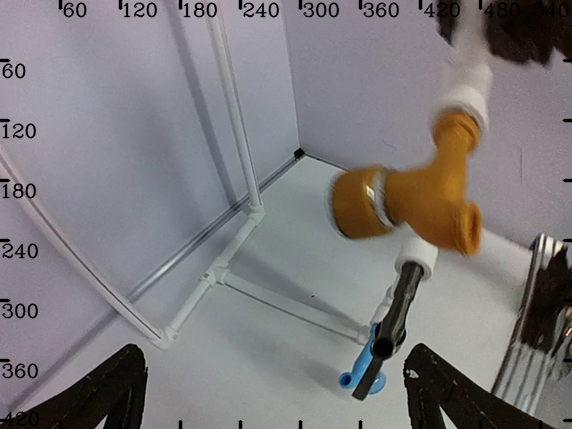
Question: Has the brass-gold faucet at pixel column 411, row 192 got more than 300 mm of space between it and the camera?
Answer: Nope.

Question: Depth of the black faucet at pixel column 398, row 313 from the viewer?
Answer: 224 mm.

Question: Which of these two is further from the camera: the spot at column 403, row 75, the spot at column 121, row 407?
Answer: The spot at column 403, row 75.

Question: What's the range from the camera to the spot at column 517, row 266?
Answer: 526 mm.

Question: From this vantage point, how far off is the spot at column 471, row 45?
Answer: 146 mm.

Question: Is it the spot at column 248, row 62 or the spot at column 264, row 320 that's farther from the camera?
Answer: The spot at column 248, row 62.

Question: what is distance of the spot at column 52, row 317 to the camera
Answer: 516 mm.

